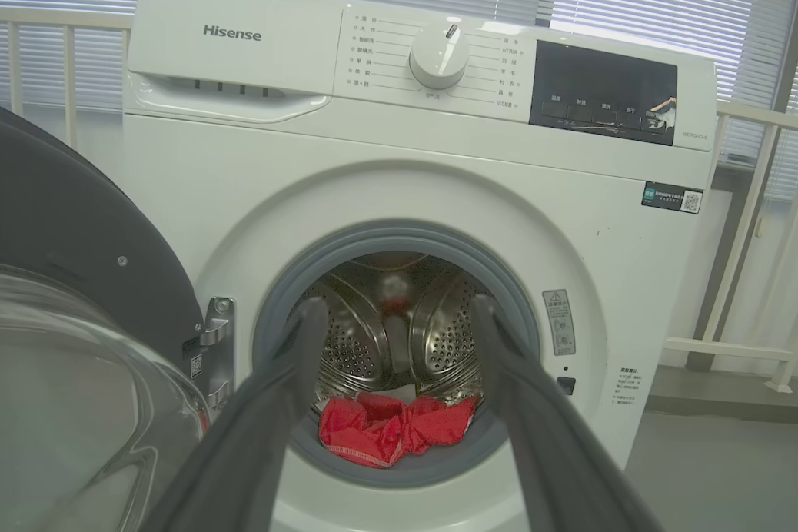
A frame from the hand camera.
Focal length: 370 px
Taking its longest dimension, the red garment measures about 7 in.
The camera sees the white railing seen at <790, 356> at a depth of 55 in.
